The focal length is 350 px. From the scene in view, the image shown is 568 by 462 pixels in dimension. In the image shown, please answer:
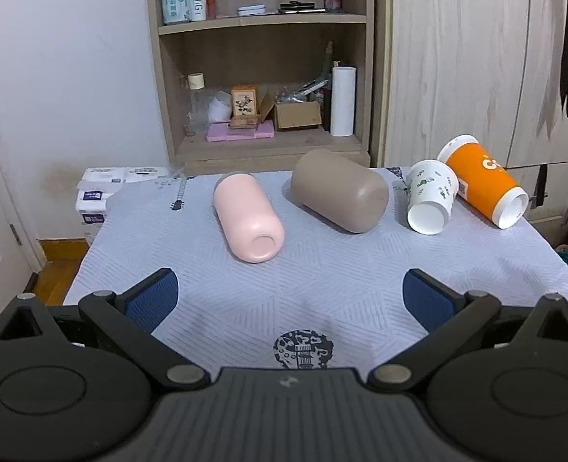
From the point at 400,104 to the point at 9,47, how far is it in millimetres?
1324

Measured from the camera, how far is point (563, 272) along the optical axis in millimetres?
331

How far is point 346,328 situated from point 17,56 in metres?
1.363

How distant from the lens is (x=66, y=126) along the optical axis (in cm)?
107.2

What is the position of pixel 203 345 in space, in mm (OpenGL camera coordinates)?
(-70, -103, -295)

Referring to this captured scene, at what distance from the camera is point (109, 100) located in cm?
103.8

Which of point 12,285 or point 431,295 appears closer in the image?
point 431,295

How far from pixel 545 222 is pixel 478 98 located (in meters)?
0.601

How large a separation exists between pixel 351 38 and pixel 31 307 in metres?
0.895

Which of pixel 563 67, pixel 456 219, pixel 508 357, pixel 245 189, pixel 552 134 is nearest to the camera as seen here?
pixel 508 357

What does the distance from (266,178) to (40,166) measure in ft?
3.747

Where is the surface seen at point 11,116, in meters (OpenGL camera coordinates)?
(-1.066, 0.407, -1.008)

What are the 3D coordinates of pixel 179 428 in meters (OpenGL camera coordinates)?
(-0.017, -0.032, -0.049)

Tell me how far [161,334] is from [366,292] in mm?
202

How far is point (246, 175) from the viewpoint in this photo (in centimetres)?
42.4

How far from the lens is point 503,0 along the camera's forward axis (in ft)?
1.842

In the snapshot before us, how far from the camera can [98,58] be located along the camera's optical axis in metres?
0.946

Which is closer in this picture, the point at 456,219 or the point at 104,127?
the point at 456,219

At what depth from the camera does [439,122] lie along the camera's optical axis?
0.744m

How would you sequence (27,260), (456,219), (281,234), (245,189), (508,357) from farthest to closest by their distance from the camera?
(27,260) > (456,219) > (245,189) > (281,234) > (508,357)

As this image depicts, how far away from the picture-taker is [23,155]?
1110 millimetres

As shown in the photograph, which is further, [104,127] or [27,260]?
[27,260]

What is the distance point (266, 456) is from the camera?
4.5 cm
